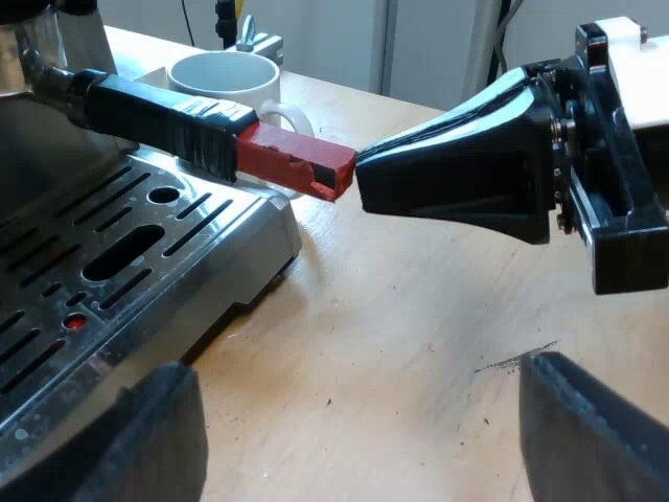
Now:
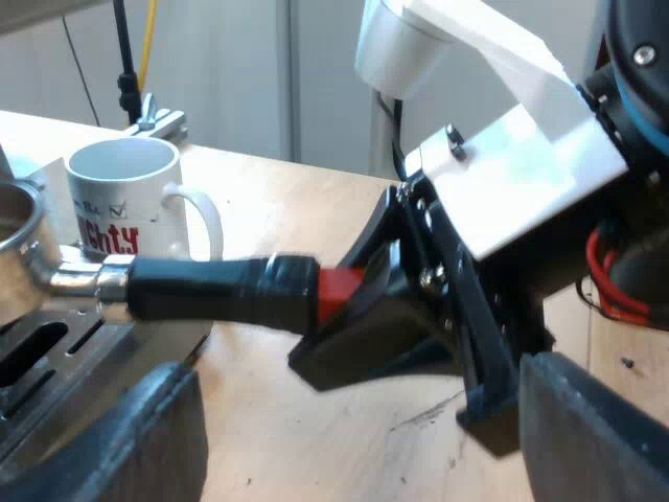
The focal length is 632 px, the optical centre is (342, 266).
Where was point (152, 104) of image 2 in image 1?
[251, 26]
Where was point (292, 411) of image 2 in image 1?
[375, 340]
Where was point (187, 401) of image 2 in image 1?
on the gripper
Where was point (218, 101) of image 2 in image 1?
[311, 36]
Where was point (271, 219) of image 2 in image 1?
hidden
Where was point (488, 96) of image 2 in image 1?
hidden
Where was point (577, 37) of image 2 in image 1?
out of view
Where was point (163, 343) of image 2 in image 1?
[254, 258]
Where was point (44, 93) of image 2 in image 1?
[141, 16]
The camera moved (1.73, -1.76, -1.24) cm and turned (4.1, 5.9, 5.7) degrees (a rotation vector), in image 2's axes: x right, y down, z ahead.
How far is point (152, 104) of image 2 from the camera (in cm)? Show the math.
In image 1: (251, 26)
Lens distortion: small
With the camera's turn undone = (251, 26) rotated by (-4.1, -5.9, -5.7) degrees = (165, 85)
Shift in y = 85 − 104 = -19 px
Pixels from centre = 85 − 266 = -181 px
Depth = (focal length × move down − pixels from centre × move ahead) / shift = (632 × (-1.76) − (-181) × (-1.24)) / (-19) = (-1112.32 − 224.44) / (-19) = -1336.76 / (-19) = 70.4 cm
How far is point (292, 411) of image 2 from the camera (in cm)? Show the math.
In image 1: (375, 340)
Lens distortion: small
With the camera's turn undone = (375, 340) rotated by (-4.1, -5.9, -5.7) degrees = (319, 386)
Shift in x = 319 − 292 = 27 px
Pixels from centre = 319 − 342 = -23 px
Depth = (focal length × move right − pixels from centre × move ahead) / shift = (632 × 1.73 − (-23) × (-1.24)) / 27 = (1093.36 − 28.52) / 27 = 1064.84 / 27 = 39.4 cm
